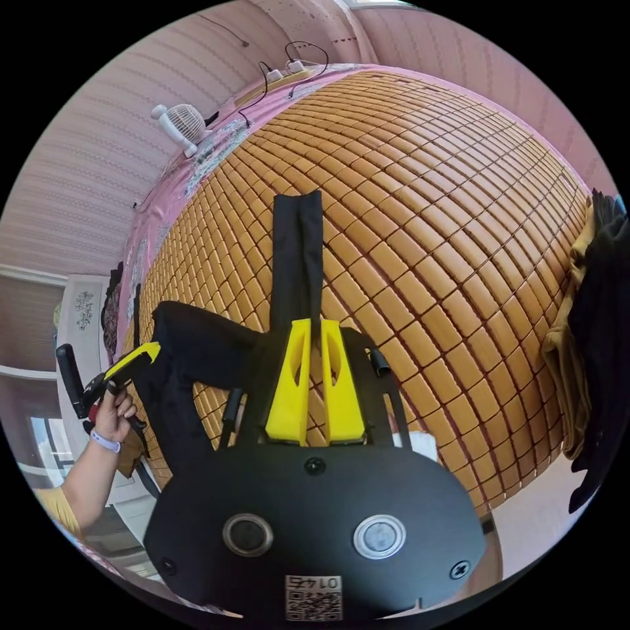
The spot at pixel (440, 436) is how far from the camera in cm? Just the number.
12.4

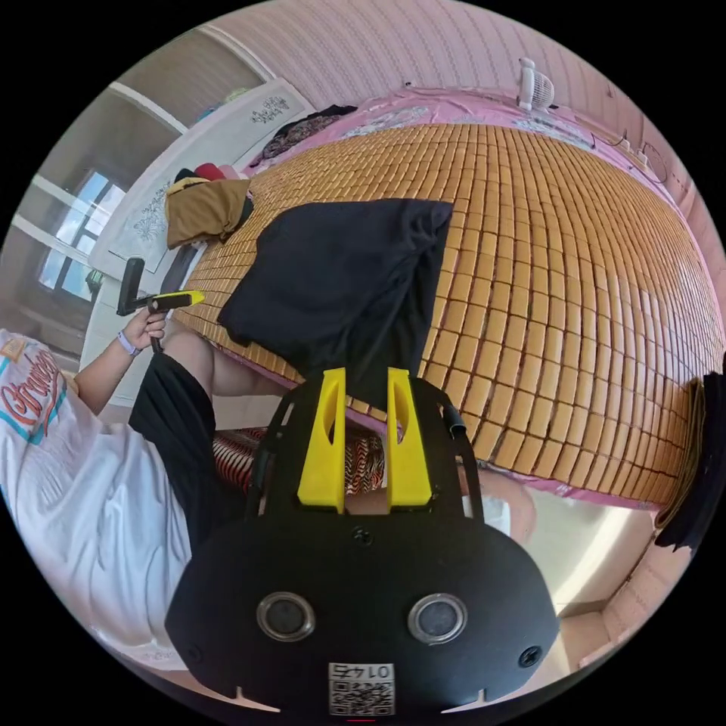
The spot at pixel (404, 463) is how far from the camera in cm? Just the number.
6.8

